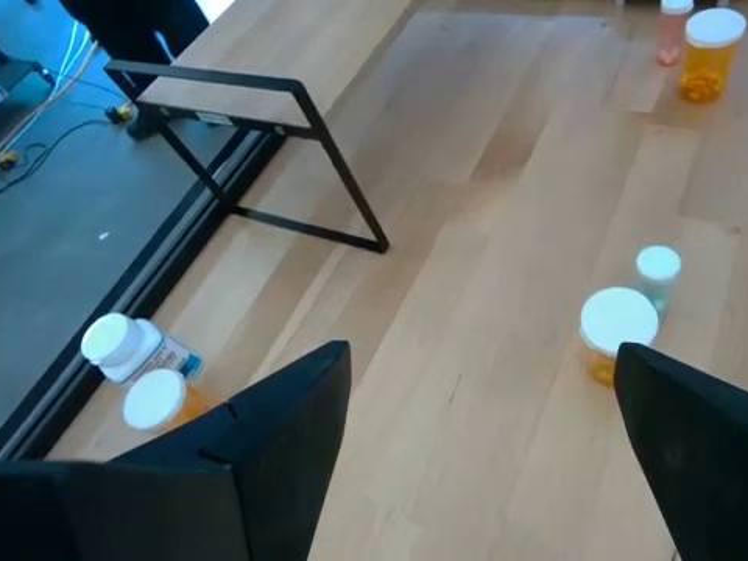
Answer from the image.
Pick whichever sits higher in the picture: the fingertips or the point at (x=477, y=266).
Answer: the point at (x=477, y=266)
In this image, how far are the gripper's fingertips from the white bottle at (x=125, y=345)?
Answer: 0.366 metres
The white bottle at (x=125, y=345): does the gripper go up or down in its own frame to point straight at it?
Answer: down
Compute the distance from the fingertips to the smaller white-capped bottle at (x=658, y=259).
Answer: 0.257 metres
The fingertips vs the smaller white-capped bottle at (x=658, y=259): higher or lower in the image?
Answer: lower
